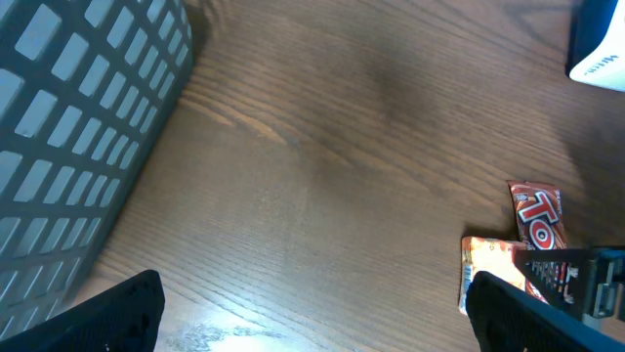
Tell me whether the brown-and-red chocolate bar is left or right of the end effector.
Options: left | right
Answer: right
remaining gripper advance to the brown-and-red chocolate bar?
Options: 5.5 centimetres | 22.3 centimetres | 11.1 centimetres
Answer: 22.3 centimetres
